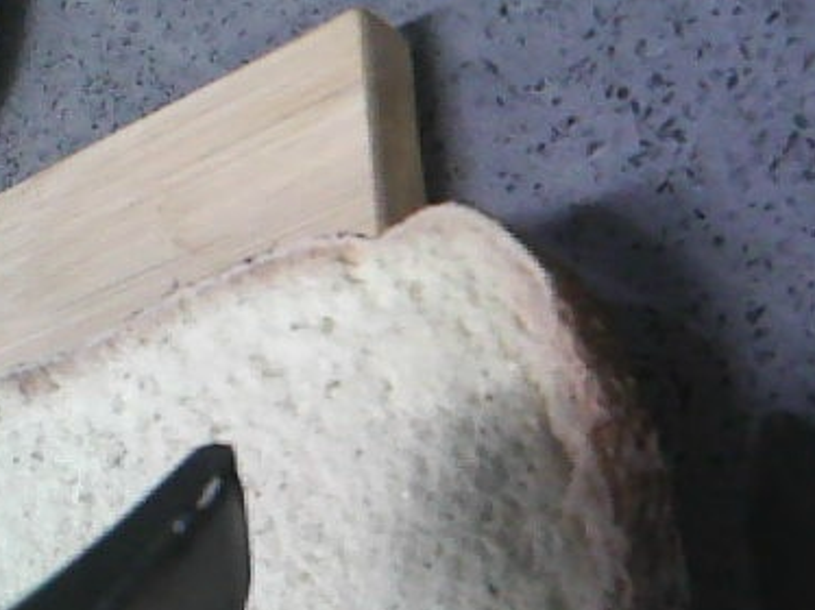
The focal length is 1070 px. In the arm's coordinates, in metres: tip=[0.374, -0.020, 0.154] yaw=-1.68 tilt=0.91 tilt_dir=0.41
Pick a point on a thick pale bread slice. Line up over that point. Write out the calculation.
Thick pale bread slice: at (471, 584)
Going straight down, the gripper lands at: (613, 530)
Error right in the image ~ -0.021 m
Error up in the image ~ -0.005 m
Image right, in the arm's axes = (cos(yaw), sin(yaw)) = (cos(-1.68), sin(-1.68)) = (-0.109, -0.994)
Image up, in the arm's axes = (-sin(yaw), cos(yaw)) = (0.994, -0.109)
Move = error right * image right + error up * image up = -0.021 * (-0.109, -0.994) + (-0.005) * (0.994, -0.109) = (-0.003, 0.021) m
New position = tip + move = (0.374, -0.020) + (-0.003, 0.021) = (0.371, 0.001) m
Distance to move = sqrt((-0.003)**2 + 0.021**2) = 0.021 m
Lined up before moving (within 0.02 m)? 0.021 >= 0.02, so no
